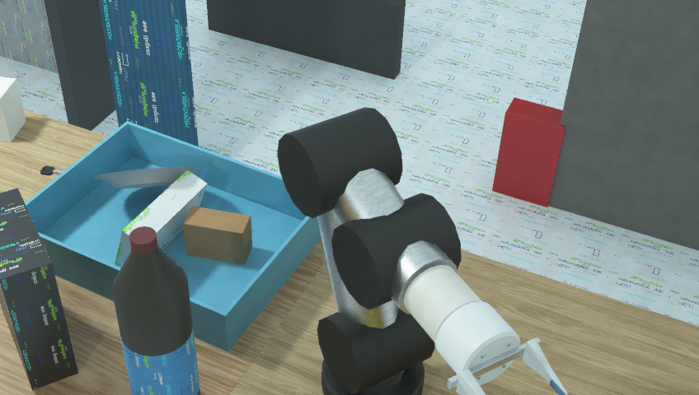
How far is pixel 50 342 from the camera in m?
1.23

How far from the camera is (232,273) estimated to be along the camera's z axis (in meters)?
1.44

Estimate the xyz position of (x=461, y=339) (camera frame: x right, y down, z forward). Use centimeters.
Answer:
(11.7, 14.9, 97.7)

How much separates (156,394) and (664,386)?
69.6 cm

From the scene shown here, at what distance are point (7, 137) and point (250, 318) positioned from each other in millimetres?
636

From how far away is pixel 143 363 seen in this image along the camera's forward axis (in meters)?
1.12

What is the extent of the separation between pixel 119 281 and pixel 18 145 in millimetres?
711

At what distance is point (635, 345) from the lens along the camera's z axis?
1358mm

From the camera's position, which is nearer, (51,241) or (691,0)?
(51,241)

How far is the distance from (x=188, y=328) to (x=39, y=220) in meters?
0.48

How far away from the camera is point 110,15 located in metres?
2.73

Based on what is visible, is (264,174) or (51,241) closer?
(51,241)

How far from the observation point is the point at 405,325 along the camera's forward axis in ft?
3.90

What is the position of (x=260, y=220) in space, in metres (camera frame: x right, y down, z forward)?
(-0.147, 0.039, 1.535)

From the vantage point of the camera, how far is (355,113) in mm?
1141

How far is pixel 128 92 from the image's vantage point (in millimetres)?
2890

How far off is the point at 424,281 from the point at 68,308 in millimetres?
610

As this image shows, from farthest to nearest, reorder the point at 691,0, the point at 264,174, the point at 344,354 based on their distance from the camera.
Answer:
the point at 691,0 > the point at 264,174 > the point at 344,354

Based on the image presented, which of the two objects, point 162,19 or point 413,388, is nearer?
point 413,388

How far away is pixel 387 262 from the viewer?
1052 millimetres

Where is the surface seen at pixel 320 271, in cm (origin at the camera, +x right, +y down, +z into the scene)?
(-4.6, 11.6, 145.3)

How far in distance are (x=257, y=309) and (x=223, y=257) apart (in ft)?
0.41

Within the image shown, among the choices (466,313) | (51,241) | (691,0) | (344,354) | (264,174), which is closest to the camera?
(466,313)
